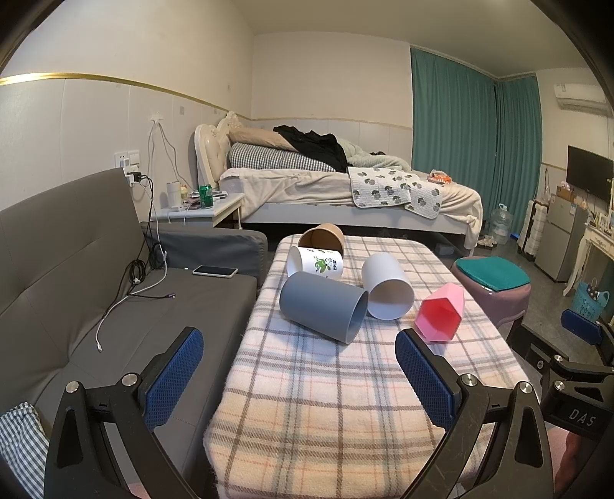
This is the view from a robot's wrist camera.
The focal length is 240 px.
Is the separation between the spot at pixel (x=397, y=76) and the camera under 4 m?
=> Yes
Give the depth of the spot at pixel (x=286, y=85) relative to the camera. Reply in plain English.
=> Seen from the camera, the spot at pixel (x=286, y=85) lies at a depth of 2.35 m.
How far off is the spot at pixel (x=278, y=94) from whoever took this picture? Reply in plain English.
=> The depth at the spot at pixel (x=278, y=94) is 2.42 m.
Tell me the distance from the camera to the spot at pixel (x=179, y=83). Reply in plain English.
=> The depth at the spot at pixel (x=179, y=83) is 1.03 m.
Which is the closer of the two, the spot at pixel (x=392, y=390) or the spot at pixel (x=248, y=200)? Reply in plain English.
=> Comparing how far the spot at pixel (x=392, y=390) and the spot at pixel (x=248, y=200) are from the camera, the nearer is the spot at pixel (x=392, y=390).
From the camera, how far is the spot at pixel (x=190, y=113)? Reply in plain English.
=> From where the picture was taken, the spot at pixel (x=190, y=113) is about 1.24 m away.
